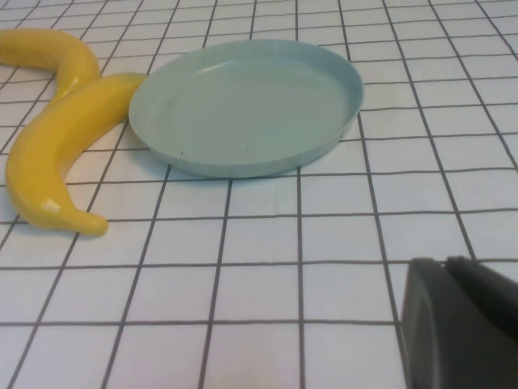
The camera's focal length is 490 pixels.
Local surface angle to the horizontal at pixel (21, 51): 83 degrees
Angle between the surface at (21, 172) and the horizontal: 17 degrees
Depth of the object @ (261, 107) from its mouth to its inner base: 17 mm
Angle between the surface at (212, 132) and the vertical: 90 degrees
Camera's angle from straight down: 48 degrees
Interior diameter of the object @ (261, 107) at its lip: 176 mm
